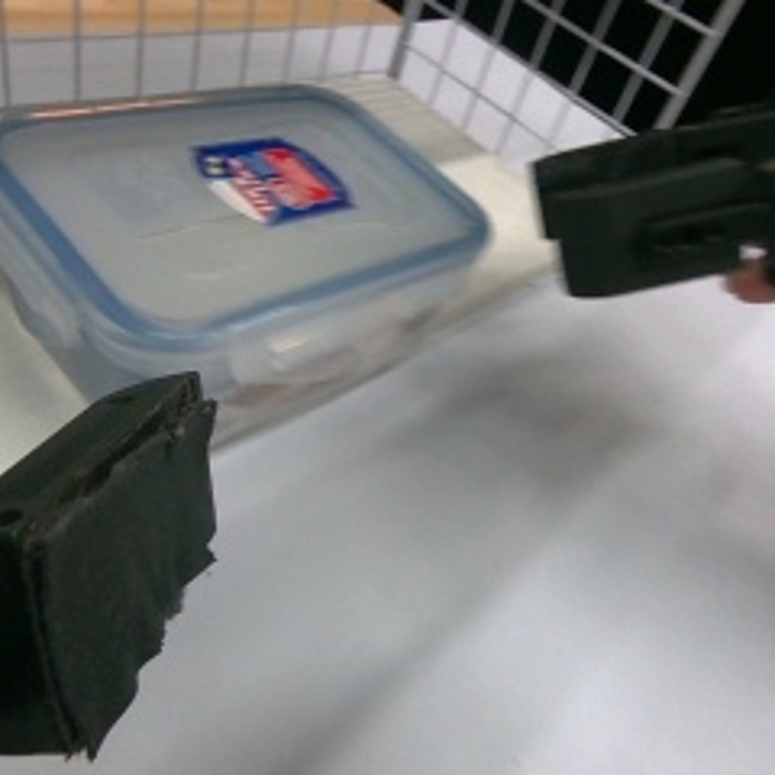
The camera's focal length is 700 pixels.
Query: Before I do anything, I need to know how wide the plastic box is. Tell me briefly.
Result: Best guess: 4.9 inches.
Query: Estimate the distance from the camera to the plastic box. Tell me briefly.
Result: Around 6.7 inches.
